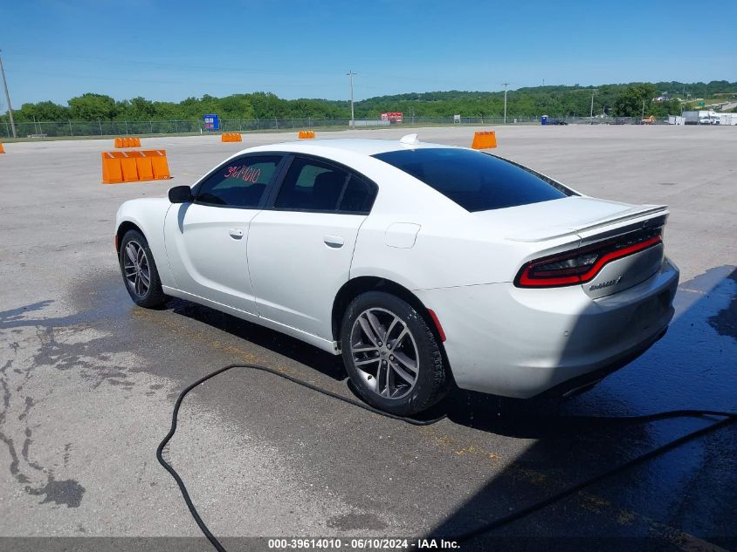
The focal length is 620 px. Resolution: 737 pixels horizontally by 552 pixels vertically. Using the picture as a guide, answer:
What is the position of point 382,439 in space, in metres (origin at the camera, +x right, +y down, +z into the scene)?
(0.08, 0.91, 3.43)

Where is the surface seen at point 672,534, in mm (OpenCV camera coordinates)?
(1287, 1093, 2608)

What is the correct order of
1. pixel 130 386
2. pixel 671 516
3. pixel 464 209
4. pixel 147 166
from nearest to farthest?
pixel 671 516
pixel 464 209
pixel 130 386
pixel 147 166

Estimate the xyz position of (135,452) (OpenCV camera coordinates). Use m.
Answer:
(-1.26, 0.95, 3.33)

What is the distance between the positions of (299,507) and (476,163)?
2.56 meters

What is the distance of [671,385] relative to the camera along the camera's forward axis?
4029 millimetres

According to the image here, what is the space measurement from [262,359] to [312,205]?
1273 millimetres

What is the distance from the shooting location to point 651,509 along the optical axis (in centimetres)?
277

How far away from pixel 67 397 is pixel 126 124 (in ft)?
224

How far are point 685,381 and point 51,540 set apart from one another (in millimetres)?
3768

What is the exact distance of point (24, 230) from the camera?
10261 mm

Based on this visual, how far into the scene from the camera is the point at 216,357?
4.62 meters

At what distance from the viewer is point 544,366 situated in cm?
299

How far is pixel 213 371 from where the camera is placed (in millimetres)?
4351

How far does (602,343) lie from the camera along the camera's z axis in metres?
3.10

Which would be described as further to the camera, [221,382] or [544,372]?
[221,382]

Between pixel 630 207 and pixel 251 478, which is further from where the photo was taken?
pixel 630 207

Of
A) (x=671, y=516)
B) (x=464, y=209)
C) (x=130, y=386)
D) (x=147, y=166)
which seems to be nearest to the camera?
(x=671, y=516)

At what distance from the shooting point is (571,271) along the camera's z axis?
301cm

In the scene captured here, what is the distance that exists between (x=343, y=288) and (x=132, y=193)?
41.4 feet

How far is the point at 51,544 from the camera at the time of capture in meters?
2.62

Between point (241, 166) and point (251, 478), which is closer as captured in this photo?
point (251, 478)

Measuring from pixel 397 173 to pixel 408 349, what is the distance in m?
1.06
